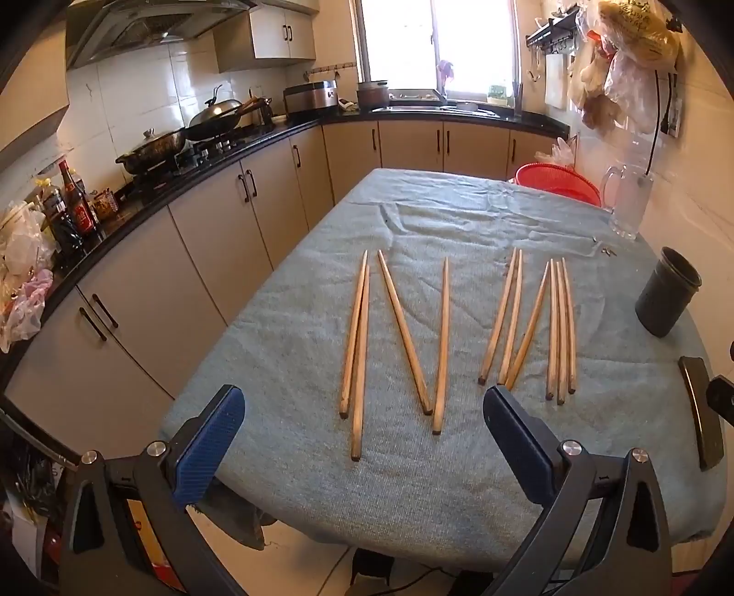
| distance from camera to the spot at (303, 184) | 144.6 centimetres |
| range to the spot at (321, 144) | 151.1 centimetres |
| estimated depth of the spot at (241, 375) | 25.3 centimetres |
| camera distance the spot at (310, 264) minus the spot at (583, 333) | 12.1 centimetres |
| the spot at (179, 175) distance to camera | 79.9 centimetres |
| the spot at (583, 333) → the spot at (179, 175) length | 120.1 centimetres |
